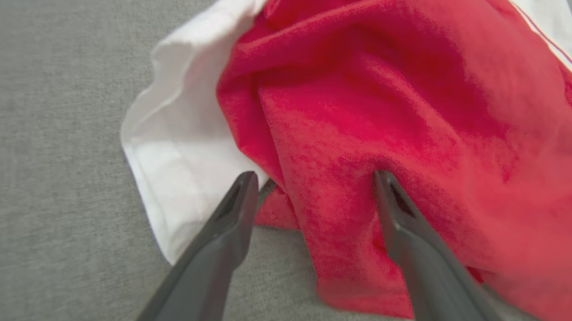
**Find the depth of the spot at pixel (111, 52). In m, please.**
0.164m.

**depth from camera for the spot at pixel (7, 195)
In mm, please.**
124mm.

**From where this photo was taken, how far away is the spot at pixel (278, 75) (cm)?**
11.0cm.

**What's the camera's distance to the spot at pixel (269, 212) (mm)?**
125mm.

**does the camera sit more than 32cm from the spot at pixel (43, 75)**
No.

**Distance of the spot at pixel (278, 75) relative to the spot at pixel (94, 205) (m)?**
0.093m.

